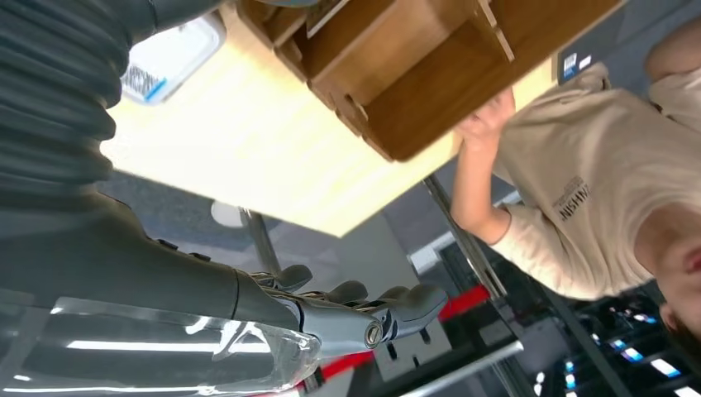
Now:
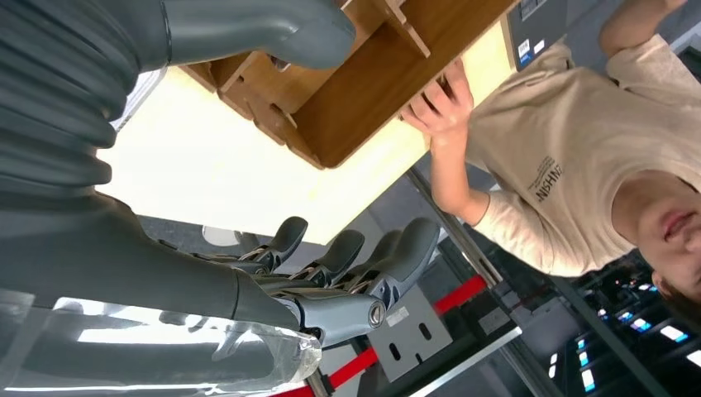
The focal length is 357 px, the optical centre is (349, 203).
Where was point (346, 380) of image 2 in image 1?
[339, 372]
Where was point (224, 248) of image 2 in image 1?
[229, 229]
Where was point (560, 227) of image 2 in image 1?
[581, 248]
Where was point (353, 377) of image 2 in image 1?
[346, 370]
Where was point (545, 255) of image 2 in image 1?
[563, 276]
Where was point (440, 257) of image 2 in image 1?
[441, 264]
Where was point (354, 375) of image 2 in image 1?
[348, 368]
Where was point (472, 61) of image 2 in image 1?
hidden
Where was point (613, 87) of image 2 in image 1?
[655, 112]
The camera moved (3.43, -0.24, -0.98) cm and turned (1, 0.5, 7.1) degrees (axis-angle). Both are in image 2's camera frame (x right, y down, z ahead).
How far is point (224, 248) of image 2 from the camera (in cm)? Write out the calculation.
Same point in image 1: (229, 229)
Lens distortion: small
Corrected for the turn = (229, 229) rotated by (-1, -0.5, -7.1) degrees = (230, 250)
Shift in x = 230 - 224 = 6 px, too small to triangulate
Depth ~ 208.9 cm
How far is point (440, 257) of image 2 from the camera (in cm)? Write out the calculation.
Same point in image 1: (441, 264)
Lens distortion: small
Corrected for the turn = (441, 264) rotated by (-1, -0.5, -7.1) degrees = (445, 259)
Shift in x = 445 - 440 = 5 px, too small to triangulate
Depth ~ 367.8 cm
